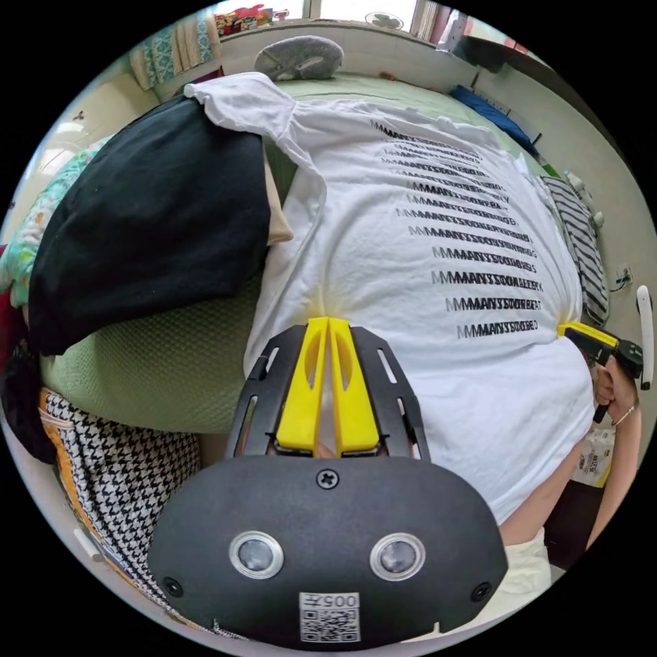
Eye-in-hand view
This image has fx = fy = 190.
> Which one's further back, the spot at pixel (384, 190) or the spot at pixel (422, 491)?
The more distant is the spot at pixel (384, 190).
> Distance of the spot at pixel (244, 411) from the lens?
7 centimeters.
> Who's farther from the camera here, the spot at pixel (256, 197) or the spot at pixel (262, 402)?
The spot at pixel (256, 197) is deeper.
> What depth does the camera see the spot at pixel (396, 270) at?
Maybe 19 centimeters.
